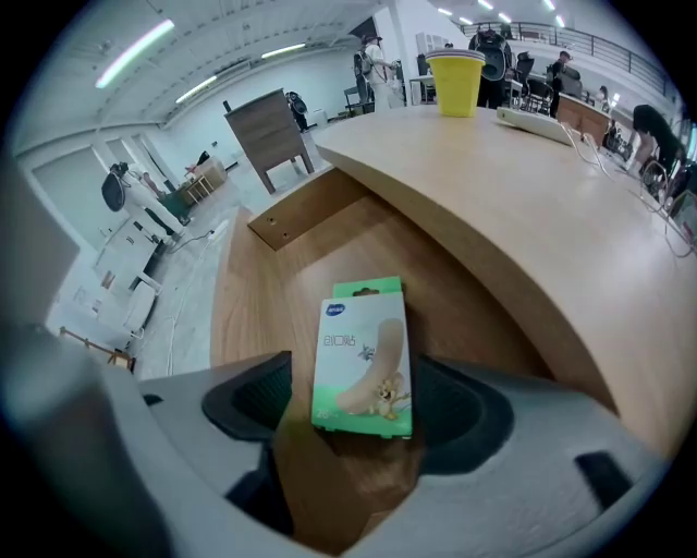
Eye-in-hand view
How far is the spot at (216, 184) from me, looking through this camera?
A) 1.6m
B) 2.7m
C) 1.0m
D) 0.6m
B

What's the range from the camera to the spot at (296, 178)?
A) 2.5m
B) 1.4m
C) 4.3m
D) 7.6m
B

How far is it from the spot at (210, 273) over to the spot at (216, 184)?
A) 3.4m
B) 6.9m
A

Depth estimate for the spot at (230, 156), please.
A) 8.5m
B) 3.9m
B

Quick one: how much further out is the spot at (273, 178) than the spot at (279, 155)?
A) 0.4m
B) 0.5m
B

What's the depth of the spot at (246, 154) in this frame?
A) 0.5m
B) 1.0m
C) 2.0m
B

